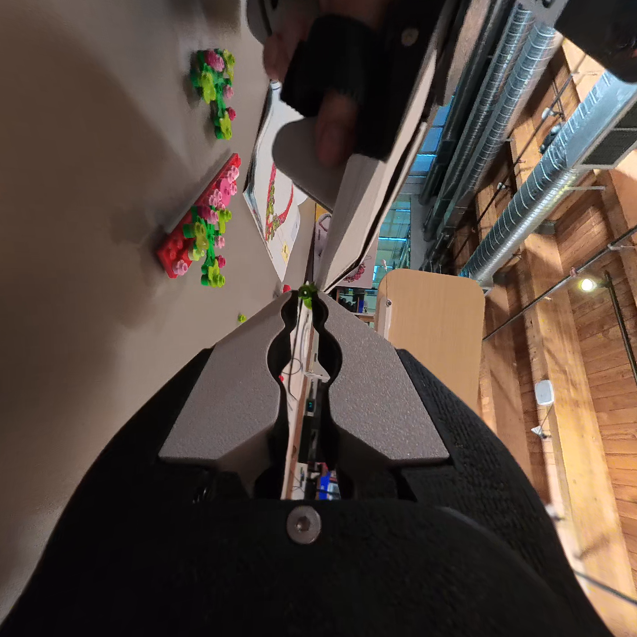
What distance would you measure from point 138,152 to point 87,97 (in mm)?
25

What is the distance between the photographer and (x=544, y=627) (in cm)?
4.1

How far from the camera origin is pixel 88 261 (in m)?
0.104

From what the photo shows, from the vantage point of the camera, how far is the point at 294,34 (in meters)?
0.142

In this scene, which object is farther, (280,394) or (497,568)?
(280,394)

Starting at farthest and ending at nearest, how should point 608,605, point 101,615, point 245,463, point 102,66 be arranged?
point 608,605 > point 102,66 > point 245,463 > point 101,615

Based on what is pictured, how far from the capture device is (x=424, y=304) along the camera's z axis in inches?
24.18

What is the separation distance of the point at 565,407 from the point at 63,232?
413.8cm

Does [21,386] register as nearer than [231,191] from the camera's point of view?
Yes

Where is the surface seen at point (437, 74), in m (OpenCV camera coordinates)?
(0.053, -0.109, 0.135)

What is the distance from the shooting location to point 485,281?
4.443 m

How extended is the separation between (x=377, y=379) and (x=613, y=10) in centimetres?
16.7

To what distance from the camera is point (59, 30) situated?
87 millimetres

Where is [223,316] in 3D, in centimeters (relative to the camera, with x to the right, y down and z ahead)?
(-7.4, -0.1, 22.3)

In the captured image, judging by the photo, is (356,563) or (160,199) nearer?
(356,563)

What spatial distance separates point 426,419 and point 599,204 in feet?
15.211

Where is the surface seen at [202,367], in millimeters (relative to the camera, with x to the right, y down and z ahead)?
(-35, 15, 87)

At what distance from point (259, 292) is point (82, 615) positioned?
0.903 feet

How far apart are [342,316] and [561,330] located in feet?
14.260

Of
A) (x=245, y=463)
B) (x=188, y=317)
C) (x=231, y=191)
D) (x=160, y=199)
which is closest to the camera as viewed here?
(x=245, y=463)

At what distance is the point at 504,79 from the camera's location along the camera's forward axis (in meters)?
4.794

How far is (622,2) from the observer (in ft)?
0.375

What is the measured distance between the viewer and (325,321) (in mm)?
110
